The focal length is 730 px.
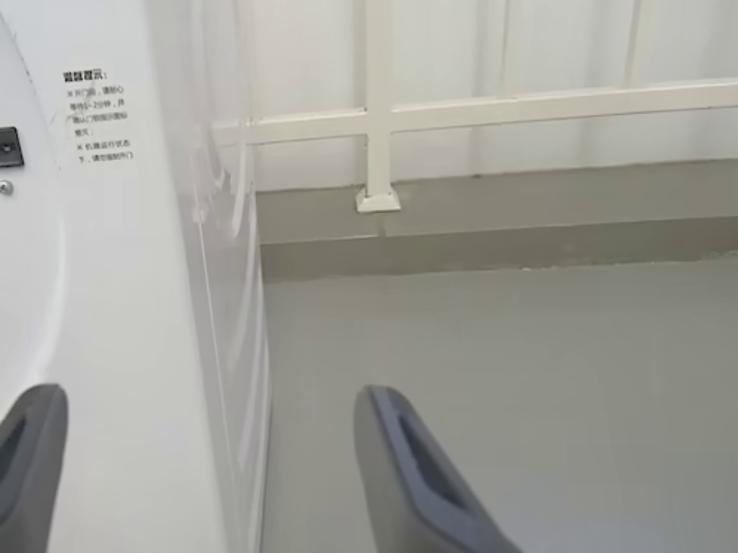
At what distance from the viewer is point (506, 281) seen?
106.5 centimetres

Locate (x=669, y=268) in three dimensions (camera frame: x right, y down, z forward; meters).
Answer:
(0.387, -0.010, 1.085)

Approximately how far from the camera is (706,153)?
1227 mm

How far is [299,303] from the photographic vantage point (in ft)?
3.31

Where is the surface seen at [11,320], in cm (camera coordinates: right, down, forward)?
(-20.1, 2.5, 37.8)

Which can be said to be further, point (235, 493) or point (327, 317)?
point (327, 317)

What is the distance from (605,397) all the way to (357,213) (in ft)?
1.31

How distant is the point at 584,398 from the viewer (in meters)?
0.83

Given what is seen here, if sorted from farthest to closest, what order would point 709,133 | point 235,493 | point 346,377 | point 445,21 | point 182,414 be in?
point 709,133, point 445,21, point 346,377, point 235,493, point 182,414

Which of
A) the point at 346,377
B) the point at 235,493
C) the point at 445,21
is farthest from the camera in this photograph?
the point at 445,21

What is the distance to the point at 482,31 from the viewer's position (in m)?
1.04

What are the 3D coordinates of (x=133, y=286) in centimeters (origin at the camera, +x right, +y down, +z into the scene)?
(-11.9, 0.5, 35.5)

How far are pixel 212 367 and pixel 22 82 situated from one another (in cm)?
18.7

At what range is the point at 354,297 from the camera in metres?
1.02

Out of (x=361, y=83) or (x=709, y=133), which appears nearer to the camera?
(x=361, y=83)

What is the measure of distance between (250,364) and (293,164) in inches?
21.25

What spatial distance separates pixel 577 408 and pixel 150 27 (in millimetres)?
644

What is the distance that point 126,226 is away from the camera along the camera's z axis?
340 mm

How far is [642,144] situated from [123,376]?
3.312 ft

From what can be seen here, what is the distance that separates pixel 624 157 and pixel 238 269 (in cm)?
84.2

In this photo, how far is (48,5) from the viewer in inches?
11.46

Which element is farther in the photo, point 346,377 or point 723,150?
point 723,150

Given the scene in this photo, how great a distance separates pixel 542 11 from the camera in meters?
1.05
